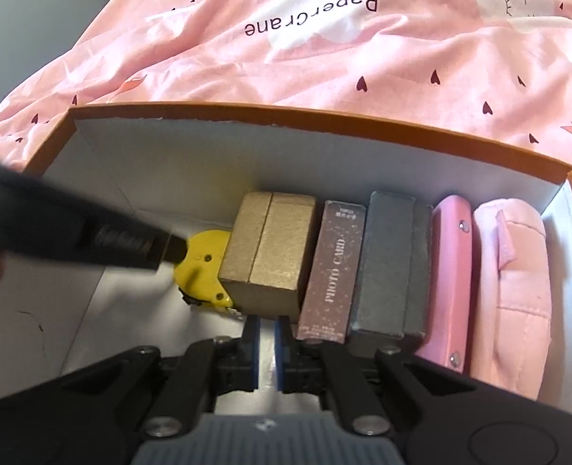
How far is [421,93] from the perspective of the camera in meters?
0.166

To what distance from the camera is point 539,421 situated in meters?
0.050

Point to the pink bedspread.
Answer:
[367, 62]

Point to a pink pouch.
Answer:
(509, 280)

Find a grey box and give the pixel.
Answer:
(391,266)

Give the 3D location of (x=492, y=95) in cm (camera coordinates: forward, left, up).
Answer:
(15.8, -11.3, 7.7)

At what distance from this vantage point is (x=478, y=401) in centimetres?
6.1

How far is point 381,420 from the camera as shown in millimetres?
59

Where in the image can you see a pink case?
(448, 276)

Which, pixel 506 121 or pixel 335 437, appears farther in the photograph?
pixel 506 121

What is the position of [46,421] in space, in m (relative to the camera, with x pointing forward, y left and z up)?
(0.049, 0.046, -0.036)

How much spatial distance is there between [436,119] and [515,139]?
4.5cm

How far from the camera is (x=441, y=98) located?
0.537 feet

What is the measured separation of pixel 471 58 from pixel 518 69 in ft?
0.104

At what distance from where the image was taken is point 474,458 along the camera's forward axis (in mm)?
45

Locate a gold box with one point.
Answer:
(267, 247)

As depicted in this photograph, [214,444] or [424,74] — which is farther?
[424,74]

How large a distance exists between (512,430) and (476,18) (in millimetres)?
239

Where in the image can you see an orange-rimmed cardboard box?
(320, 120)

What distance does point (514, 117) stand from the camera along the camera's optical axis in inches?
6.08

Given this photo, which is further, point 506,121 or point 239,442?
point 506,121

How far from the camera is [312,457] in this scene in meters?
0.049

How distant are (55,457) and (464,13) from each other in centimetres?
28.0
